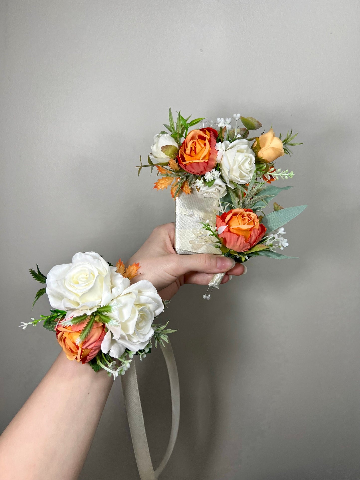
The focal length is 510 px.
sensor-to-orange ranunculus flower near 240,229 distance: 17.9 inches
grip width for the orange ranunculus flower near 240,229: 1.7 inches
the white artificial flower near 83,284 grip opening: 2.8 inches
